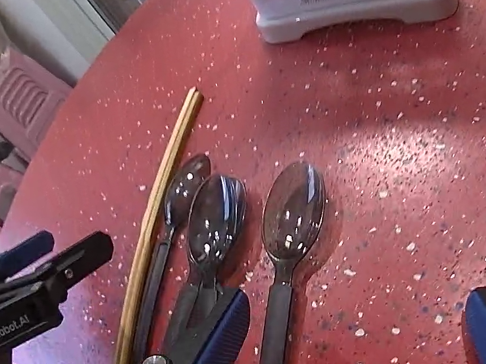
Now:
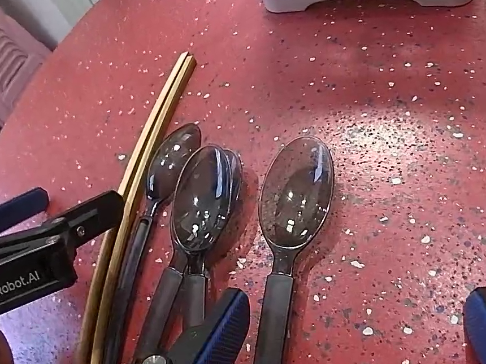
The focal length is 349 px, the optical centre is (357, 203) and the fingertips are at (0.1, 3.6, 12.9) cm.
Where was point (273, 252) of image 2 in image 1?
[275, 265]
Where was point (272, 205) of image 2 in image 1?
[273, 223]
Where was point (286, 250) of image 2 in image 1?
[285, 262]
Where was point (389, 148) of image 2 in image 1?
[376, 164]
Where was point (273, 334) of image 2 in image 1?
[275, 338]
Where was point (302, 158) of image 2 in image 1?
[298, 179]
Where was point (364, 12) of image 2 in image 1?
[353, 36]
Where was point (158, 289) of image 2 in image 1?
[177, 303]
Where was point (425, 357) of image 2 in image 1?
[412, 355]
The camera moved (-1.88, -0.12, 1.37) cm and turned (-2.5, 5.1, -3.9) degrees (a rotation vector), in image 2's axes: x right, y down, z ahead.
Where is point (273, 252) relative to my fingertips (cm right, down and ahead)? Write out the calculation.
In image 1: (275, 265)
Lens distortion: small
Corrected for the turn = (275, 265) rotated by (2.5, -5.1, 3.9) degrees = (238, 244)
Shift in x = 238 - 273 = -35 px
Pixels from centre = 238 - 357 = -119 px
Depth = (focal length × move right - pixels from centre × move ahead) / shift = (349 × (-1.88) - (-119) × 1.37) / (-35) = (-656.12 - (-163.03)) / (-35) = -493.09 / (-35) = 14.1 cm
Right of the camera ≈ -3.5 cm
Down from the camera ≈ 2.1 cm
From the fingertips = (right, down, depth) - fingertips = (-3.5, 2.1, 14.1) - (0.1, 3.6, 12.9) = (-3.6, -1.5, 1.2) cm
Between the fingers? no
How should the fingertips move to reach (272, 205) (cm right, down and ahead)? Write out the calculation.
In image 1: (273, 223)
Lens distortion: small
Corrected for the turn = (273, 223) rotated by (2.5, -5.1, 3.9) degrees = (239, 201)
Shift in x = 239 - 272 = -33 px
Pixels from centre = 239 - 357 = -118 px
Depth = (focal length × move right - pixels from centre × move ahead) / shift = (349 × (-1.88) - (-118) × 1.37) / (-33) = (-656.12 - (-161.66)) / (-33) = -494.46 / (-33) = 15.0 cm
Right of the camera = (x - centre x) × depth / focal length = (272 - 357) × 15.0 / 349 = -3.7 cm
Down from the camera = (y - centre y) × depth / focal length = (205 - 203) × 15.0 / 349 = 0.1 cm
From the fingertips = (right, down, depth) - fingertips = (-3.7, 0.1, 15.0) - (0.1, 3.6, 12.9) = (-3.8, -3.5, 2.1) cm
Between the fingers? no
